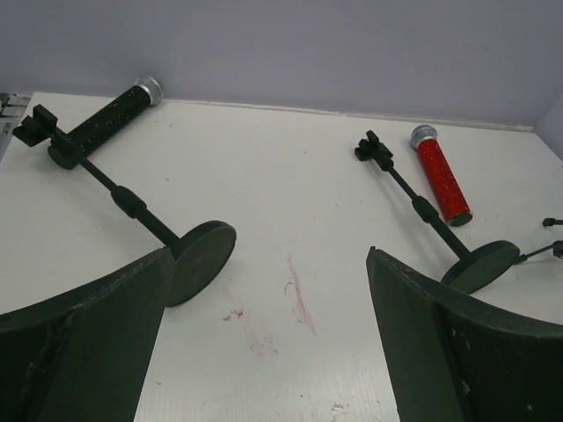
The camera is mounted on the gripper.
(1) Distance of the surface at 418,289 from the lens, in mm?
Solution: Somewhere near 97 mm.
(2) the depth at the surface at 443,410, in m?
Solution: Maybe 0.080 m.
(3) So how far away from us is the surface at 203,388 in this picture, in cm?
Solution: The surface at 203,388 sits about 34.9 cm away.
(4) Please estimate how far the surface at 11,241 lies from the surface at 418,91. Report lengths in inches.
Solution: Looks like 30.0 in.
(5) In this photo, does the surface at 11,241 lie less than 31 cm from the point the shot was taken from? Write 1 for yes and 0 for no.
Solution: 0
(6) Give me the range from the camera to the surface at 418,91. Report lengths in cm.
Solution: Depth: 74.1 cm.
